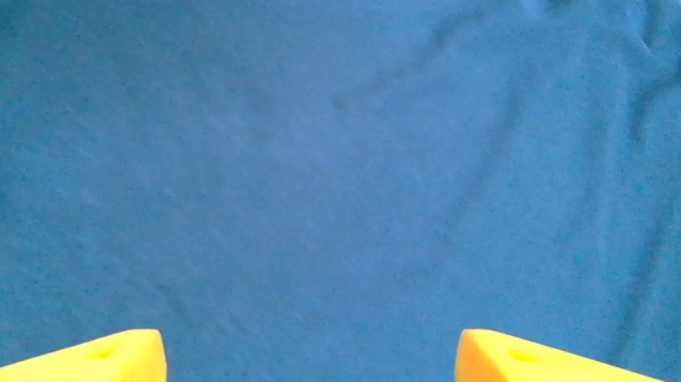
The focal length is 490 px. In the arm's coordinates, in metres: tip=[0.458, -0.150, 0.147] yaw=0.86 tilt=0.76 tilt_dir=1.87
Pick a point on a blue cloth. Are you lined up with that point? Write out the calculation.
Blue cloth: pixel (249, 118)
Going straight down, the gripper lands at: (174, 305)
Error right in the picture ≈ 0.031 m
Error up in the picture ≈ 0.086 m
Picture right, in the arm's axes = (cos(yaw), sin(yaw)) = (cos(0.86), sin(0.86)) = (0.652, 0.758)
Picture up, in the arm's axes = (-sin(yaw), cos(yaw)) = (-0.758, 0.652)
Move = error right × picture right + error up × picture up = 0.031 × (0.652, 0.758) + 0.086 × (-0.758, 0.652) = (-0.045, 0.080) m
New position = tip + move = (0.458, -0.150) + (-0.045, 0.080) = (0.413, -0.070) m
Length of the move = √((-0.045)² + 0.080²) = 0.092 m
Lined up (within 0.02 m)? 0.092 ≥ 0.02, so no
